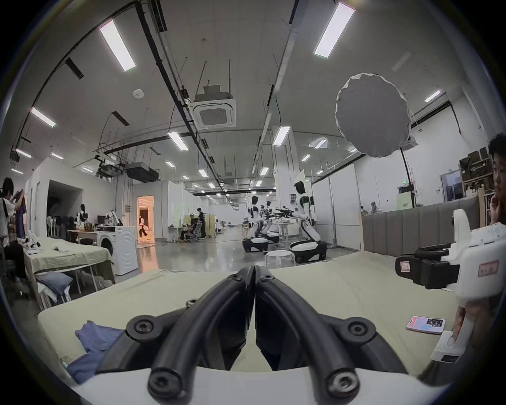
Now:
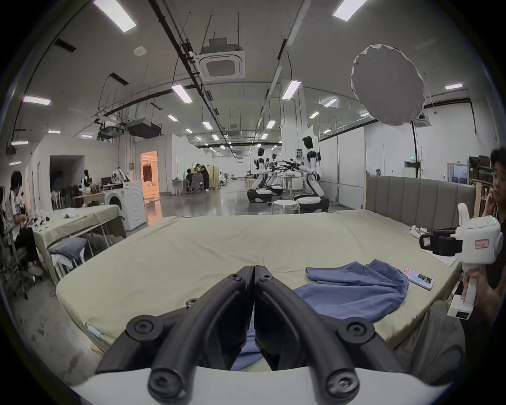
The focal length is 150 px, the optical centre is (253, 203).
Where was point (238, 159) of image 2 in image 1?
[234, 206]
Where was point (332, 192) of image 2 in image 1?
[329, 234]
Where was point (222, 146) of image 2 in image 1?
[218, 194]
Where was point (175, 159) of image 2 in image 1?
[172, 206]
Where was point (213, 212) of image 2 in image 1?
[211, 261]
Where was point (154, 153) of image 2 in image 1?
[150, 198]
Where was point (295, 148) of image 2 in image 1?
[289, 193]
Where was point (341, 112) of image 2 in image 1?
[331, 152]
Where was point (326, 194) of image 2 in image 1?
[323, 237]
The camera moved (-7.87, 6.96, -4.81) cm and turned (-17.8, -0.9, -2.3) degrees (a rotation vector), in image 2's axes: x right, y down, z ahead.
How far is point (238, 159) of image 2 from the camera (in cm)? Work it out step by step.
Same point in image 1: (234, 206)
Lens distortion: small
Corrected for the turn = (234, 206) rotated by (17.8, 0.9, 2.3) degrees = (236, 157)
Disparity in x = 236 - 238 = -2 px, too small to triangulate
Depth ~ 816.3 cm
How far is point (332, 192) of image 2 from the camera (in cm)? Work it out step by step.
Same point in image 1: (329, 234)
Lens distortion: too large to triangulate
Depth ~ 372.6 cm
